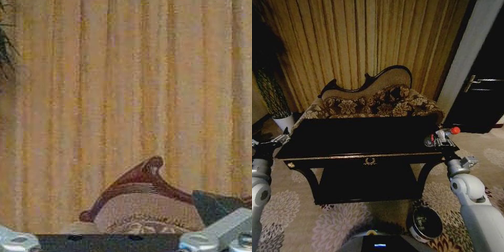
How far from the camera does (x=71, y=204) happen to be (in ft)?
8.053

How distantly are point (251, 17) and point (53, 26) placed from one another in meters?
1.115

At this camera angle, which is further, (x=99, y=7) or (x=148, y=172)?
(x=99, y=7)

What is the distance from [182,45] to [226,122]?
487 millimetres

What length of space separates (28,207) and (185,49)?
130.3 cm

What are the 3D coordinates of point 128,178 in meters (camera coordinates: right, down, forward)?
(0.007, 0.229, 1.870)

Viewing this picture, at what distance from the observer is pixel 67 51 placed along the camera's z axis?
7.967 feet

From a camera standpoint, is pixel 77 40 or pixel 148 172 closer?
pixel 148 172

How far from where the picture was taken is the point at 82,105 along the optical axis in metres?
2.430

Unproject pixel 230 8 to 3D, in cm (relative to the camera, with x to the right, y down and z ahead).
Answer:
(56.9, -64.8, 232.2)

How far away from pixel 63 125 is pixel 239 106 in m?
0.996

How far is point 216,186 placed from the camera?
2.341 meters

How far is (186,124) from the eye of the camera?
2357 mm

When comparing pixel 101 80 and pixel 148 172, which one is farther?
pixel 101 80

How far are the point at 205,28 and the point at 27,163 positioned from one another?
129.2 centimetres

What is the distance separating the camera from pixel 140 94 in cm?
236.8

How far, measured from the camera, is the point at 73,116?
2.438 meters

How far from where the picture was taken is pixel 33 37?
2.447 metres

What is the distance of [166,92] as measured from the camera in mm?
2359

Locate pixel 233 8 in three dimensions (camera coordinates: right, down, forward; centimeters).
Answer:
(58.6, -64.7, 232.1)

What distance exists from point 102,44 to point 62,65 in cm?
26.9
